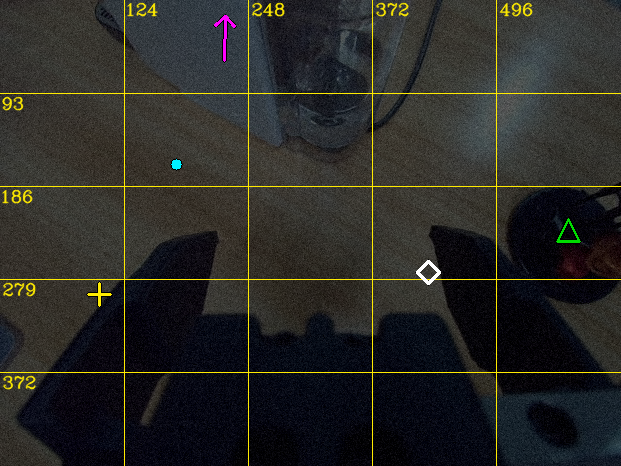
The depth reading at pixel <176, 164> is 0.286m.
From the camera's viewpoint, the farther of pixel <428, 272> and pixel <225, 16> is pixel <428, 272>.
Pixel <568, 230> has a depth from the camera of 0.248m.
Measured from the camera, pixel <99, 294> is 0.255m away.
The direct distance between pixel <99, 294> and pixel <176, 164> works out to 0.139m.
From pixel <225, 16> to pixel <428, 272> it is 0.243m.
